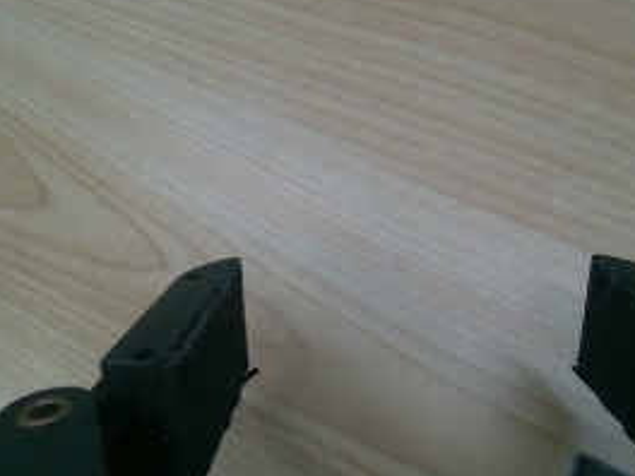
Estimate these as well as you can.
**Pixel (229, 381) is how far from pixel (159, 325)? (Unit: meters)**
approx. 0.02 metres

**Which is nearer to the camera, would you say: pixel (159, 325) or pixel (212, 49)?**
pixel (159, 325)

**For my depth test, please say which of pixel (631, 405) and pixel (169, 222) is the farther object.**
pixel (169, 222)

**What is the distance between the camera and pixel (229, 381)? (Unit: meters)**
approx. 0.09 metres

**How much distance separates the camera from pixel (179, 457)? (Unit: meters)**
approx. 0.07 metres

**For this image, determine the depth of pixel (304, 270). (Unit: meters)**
approx. 0.13 metres

